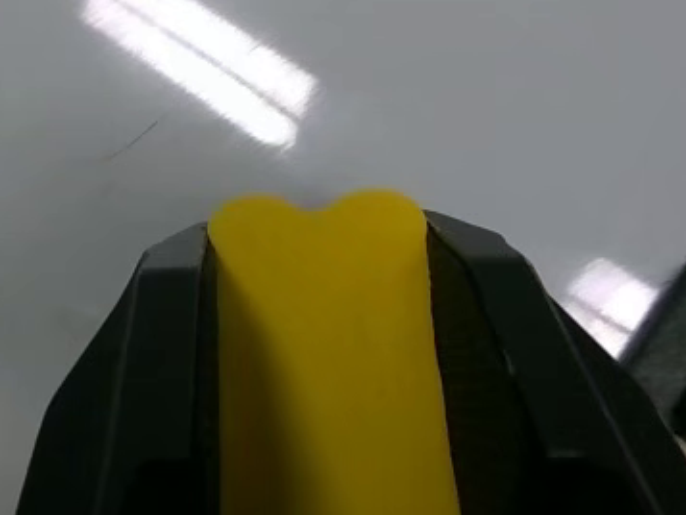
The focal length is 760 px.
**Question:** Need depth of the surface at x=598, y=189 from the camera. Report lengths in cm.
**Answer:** 12.7

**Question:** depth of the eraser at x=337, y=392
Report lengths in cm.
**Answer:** 8.9

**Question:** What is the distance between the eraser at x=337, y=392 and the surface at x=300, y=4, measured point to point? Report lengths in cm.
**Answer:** 7.4

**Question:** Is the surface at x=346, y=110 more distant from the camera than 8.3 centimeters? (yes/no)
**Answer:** Yes

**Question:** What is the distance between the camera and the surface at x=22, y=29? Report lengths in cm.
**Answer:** 13.2

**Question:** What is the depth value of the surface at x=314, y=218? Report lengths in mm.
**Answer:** 97

